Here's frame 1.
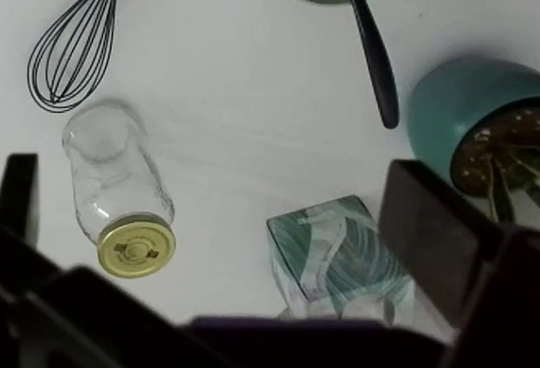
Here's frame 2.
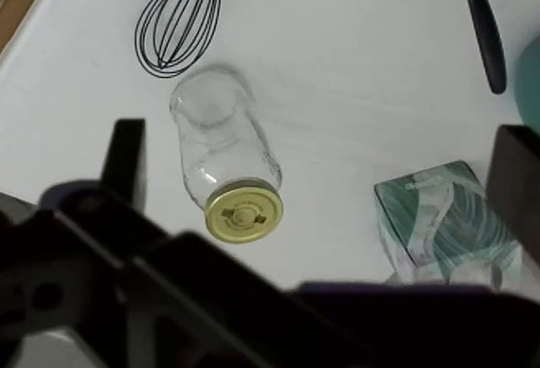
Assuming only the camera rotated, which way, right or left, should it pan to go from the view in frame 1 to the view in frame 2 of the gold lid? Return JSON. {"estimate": "left"}
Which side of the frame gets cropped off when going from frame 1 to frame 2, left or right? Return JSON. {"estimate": "right"}
